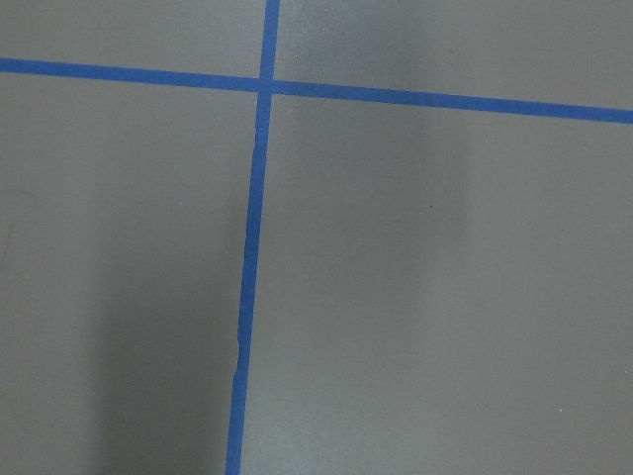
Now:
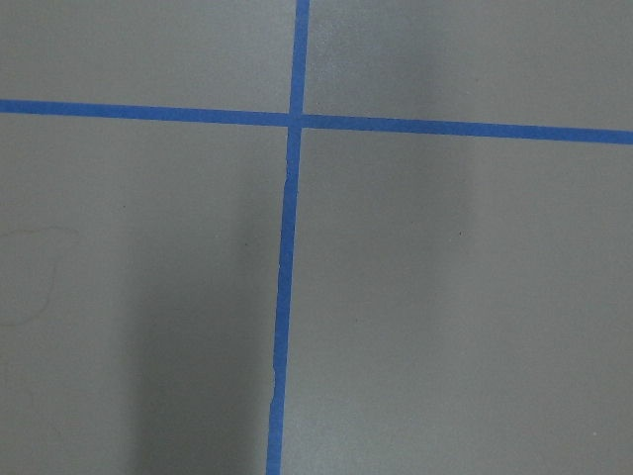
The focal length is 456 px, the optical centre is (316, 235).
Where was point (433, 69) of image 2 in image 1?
[408, 39]
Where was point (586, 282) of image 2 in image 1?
[556, 259]
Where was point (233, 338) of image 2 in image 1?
[196, 310]
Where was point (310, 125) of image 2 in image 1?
[280, 91]
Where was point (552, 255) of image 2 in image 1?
[523, 231]
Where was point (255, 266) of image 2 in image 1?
[221, 236]
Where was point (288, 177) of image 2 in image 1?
[257, 145]
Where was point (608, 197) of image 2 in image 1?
[581, 174]
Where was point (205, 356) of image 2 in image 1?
[166, 328]
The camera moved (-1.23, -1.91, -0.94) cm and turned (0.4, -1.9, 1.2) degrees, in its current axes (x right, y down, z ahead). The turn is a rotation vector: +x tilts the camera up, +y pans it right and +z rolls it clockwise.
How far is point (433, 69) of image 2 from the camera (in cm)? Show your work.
Match in image 1: (408, 39)
Lens distortion: small
Corrected for the turn = (408, 39) rotated by (-0.4, 1.9, -1.2) degrees = (419, 39)
Shift in y = 39 - 69 = -30 px
Pixels from centre = 39 - 235 = -196 px
Depth = (focal length × move down - pixels from centre × move ahead) / shift = (456 × (-1.91) - (-196) × (-0.94)) / (-30) = (-870.96 - 184.24) / (-30) = -1055.2 / (-30) = 35.2 cm
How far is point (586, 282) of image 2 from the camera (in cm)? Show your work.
Match in image 1: (556, 259)
Lens distortion: small
Corrected for the turn = (556, 259) rotated by (-0.4, 1.9, -1.2) degrees = (576, 257)
Shift in y = 257 - 282 = -25 px
Pixels from centre = 257 - 235 = 22 px
Depth = (focal length × move down - pixels from centre × move ahead) / shift = (456 × (-1.91) - 22 × (-0.94)) / (-25) = (-870.96 - (-20.68)) / (-25) = -850.28 / (-25) = 34.0 cm
